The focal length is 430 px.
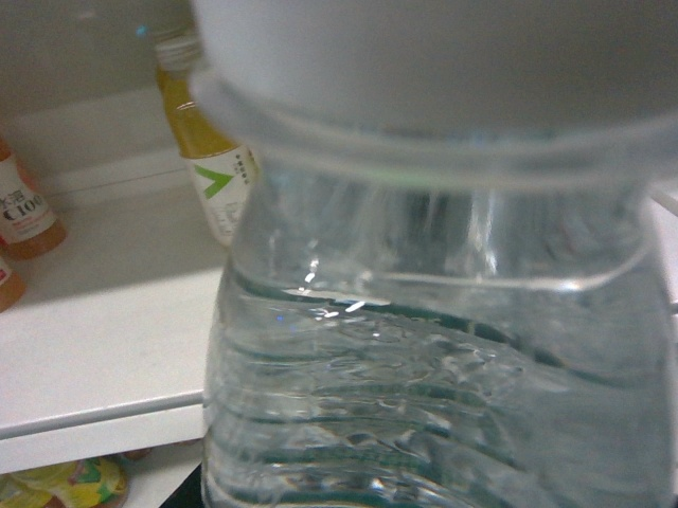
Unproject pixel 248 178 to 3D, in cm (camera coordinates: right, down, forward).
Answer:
(-8.8, -7.6, 37.9)

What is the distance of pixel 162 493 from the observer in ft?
1.796

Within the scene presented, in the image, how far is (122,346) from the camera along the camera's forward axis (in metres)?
0.338

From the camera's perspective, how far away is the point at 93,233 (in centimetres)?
49.8

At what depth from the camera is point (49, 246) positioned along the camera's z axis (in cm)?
48.1

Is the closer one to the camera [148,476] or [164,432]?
[164,432]

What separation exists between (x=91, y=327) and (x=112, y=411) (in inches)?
4.16

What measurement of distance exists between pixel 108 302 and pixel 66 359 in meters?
0.066

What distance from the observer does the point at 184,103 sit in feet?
1.116

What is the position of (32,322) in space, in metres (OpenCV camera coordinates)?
(-0.286, 0.053, 0.383)

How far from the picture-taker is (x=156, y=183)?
55.2 centimetres

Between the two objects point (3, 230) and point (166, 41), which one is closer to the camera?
point (166, 41)

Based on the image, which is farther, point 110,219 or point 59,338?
point 110,219

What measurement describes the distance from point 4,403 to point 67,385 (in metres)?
0.044

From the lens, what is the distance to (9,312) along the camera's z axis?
1.312 ft

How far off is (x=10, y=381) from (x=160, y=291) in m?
0.128

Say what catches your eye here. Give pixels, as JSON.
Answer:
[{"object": "water bottle", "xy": [433, 348]}]

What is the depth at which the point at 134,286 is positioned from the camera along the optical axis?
403 mm
